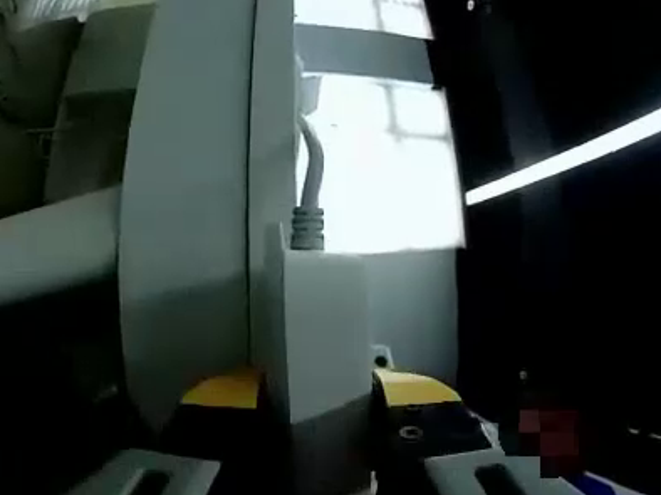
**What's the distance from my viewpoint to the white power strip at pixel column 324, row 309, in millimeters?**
97 mm

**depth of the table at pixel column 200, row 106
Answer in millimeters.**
174 mm

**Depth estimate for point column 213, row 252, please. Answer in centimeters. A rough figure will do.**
17 cm

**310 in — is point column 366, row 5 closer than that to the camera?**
Yes

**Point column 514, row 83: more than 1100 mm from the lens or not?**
Yes

